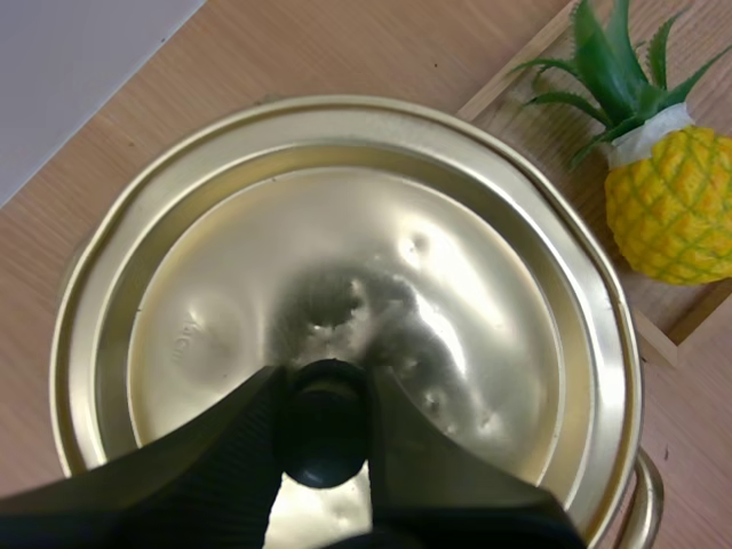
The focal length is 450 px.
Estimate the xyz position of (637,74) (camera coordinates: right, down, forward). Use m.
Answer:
(0.111, -0.081, 0.185)

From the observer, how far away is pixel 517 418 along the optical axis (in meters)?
0.13

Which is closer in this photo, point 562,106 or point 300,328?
point 300,328

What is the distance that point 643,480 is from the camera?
14.1 centimetres

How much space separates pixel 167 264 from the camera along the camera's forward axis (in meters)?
0.14

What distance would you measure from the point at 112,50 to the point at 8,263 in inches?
5.14

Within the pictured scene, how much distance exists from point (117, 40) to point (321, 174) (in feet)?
0.64

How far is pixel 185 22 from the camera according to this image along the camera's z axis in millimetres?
245

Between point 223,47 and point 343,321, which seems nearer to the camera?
point 343,321

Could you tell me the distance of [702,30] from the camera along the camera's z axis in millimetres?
228

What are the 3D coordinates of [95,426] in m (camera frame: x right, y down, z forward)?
(-0.083, 0.047, 0.133)

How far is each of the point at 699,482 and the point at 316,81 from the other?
0.29 meters

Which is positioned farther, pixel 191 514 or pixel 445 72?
pixel 445 72

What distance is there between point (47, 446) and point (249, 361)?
0.604ft

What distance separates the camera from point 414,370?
134 millimetres

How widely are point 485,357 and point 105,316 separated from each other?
0.11 meters

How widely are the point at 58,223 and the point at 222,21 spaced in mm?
144

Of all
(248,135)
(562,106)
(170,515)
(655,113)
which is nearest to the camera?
(170,515)

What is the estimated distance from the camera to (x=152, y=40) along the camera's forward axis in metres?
0.24

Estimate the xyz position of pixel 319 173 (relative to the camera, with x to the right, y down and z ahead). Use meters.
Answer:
(-0.015, -0.028, 0.133)

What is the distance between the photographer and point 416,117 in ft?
0.41

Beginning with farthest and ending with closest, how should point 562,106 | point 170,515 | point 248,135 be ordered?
point 562,106 > point 248,135 > point 170,515

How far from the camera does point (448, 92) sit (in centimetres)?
24.0
